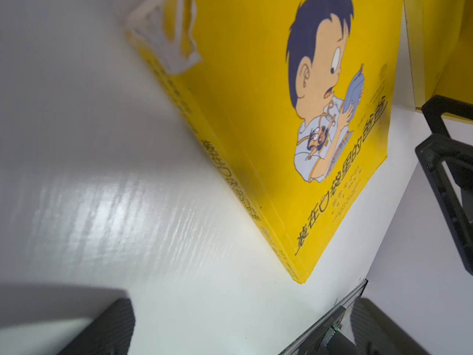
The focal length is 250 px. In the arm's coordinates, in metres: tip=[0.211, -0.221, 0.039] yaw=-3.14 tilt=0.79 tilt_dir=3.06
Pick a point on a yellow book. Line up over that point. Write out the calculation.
Yellow book: pixel (266, 42)
Spot straight below the gripper: (194, 264)
Error right in the image ≈ 0.032 m
Error up in the image ≈ 0.085 m
Image right, in the arm's axes = (cos(yaw), sin(yaw)) = (cos(-3.14), sin(-3.14)) = (-1.000, -0.002)
Image up, in the arm's axes = (-sin(yaw), cos(yaw)) = (0.002, -1.000)
Move = error right · image right + error up · image up = 0.032 · (-1.000, -0.002) + 0.085 · (0.002, -1.000) = (-0.032, -0.085) m
New position = tip + move = (0.211, -0.221) + (-0.032, -0.085) = (0.179, -0.306) m
Length of the move = √((-0.032)² + (-0.085)²) = 0.091 m
Already lined up (within 0.02 m)? 0.091 ≥ 0.02, so no
